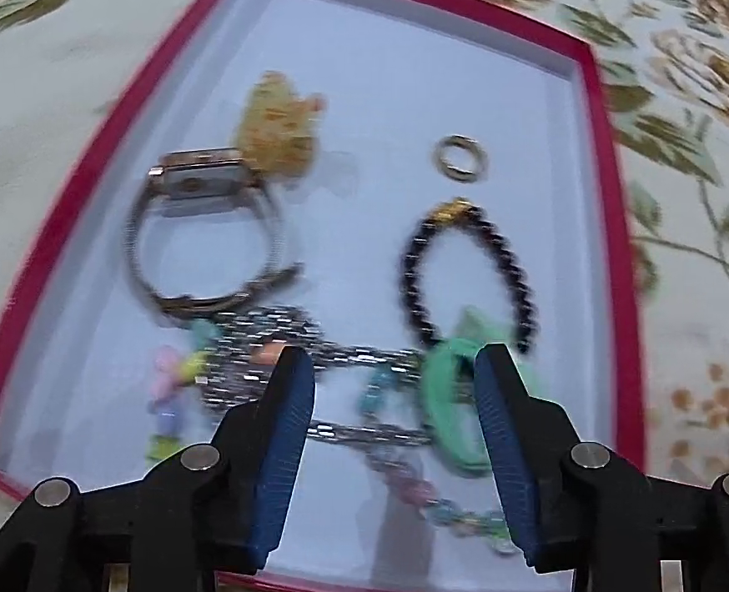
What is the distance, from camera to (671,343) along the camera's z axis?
228mm

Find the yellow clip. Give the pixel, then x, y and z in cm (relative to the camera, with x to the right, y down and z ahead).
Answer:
[282, 121], at (-3.5, -7.2, 20.7)

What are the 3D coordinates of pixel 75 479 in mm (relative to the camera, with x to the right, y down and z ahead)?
(-101, 68, 155)

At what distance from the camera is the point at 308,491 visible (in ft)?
0.57

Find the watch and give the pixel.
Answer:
(211, 233)

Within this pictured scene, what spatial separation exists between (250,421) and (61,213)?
5.04 inches

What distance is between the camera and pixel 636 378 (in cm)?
18.7

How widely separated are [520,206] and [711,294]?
12.8 centimetres

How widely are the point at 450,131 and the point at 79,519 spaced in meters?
0.24

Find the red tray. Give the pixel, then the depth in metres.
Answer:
(605,125), 0.252 metres

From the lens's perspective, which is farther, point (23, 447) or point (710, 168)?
point (710, 168)

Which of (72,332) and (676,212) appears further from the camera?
(676,212)

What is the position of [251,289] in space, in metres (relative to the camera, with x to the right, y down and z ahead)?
(-0.042, -0.002, 0.193)

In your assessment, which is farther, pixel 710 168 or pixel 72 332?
pixel 710 168

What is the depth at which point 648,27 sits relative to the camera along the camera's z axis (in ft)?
1.17

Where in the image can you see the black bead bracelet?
(470, 267)

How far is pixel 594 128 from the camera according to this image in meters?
0.26

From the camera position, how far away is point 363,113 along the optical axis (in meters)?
0.25

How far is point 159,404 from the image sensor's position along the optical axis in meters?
0.17

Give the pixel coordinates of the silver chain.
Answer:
(294,338)

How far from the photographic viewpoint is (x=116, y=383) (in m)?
0.17

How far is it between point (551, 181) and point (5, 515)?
0.30 meters
